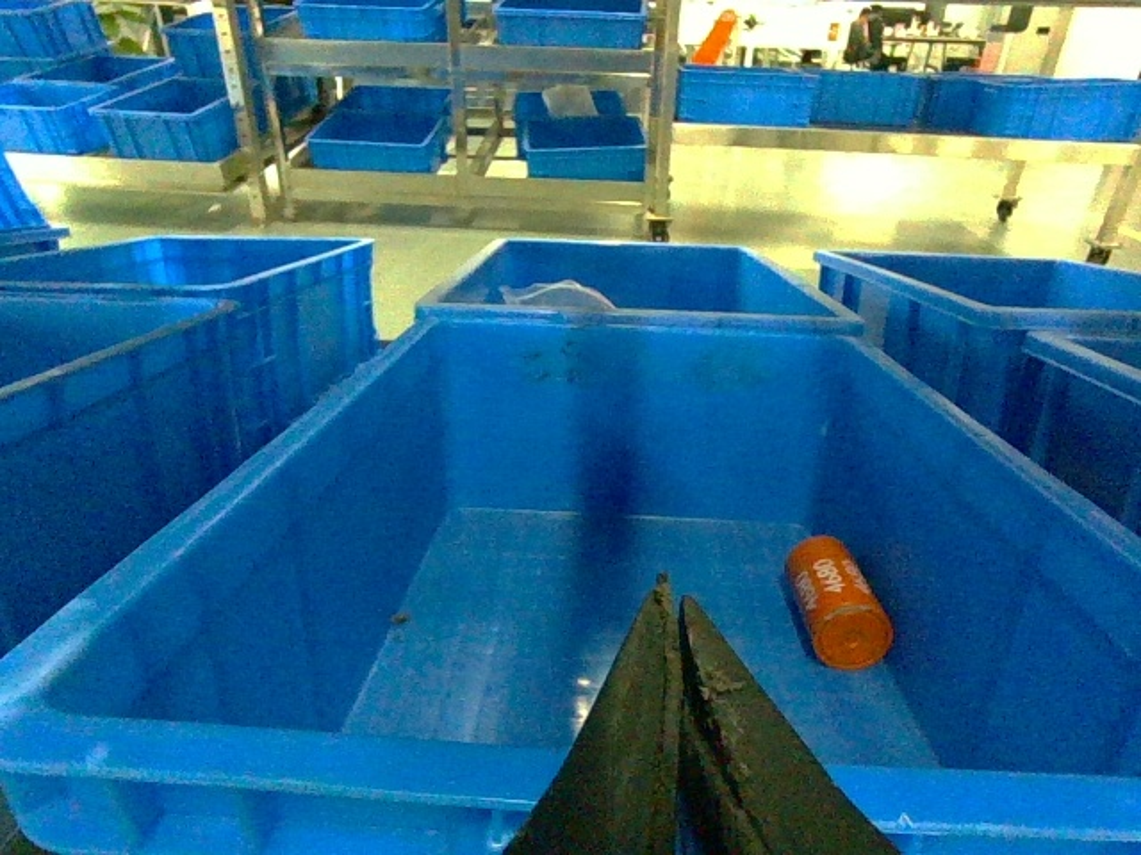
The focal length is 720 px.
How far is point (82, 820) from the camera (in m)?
0.157
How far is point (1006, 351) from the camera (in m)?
0.559
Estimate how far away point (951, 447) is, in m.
0.350
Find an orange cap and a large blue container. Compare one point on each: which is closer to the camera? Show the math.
Orange cap: pixel (837, 604), depth ≈ 40.4 cm
Large blue container: pixel (270, 757), depth ≈ 14.7 cm
Comparison: 14.7 < 40.4
Closer to the camera: large blue container
